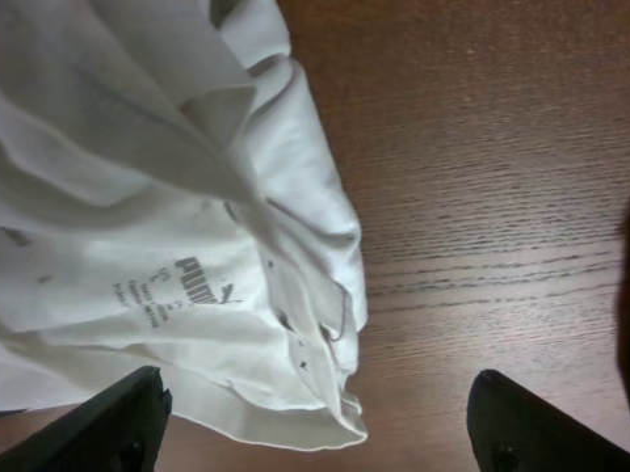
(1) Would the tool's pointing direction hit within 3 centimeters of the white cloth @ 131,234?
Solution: no
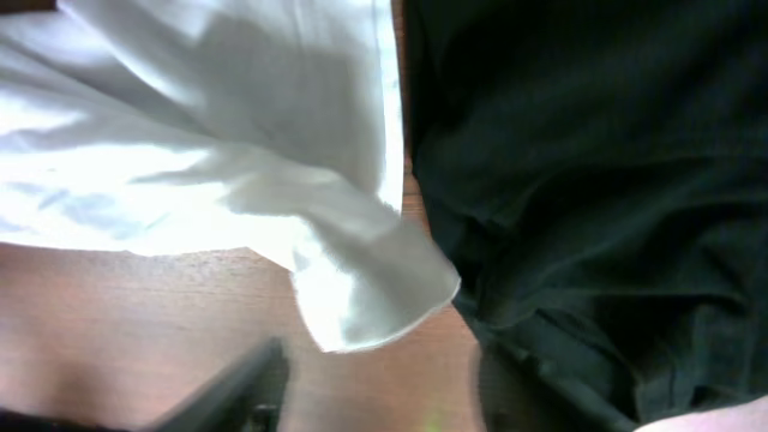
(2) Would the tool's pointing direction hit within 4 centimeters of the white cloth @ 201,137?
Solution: no
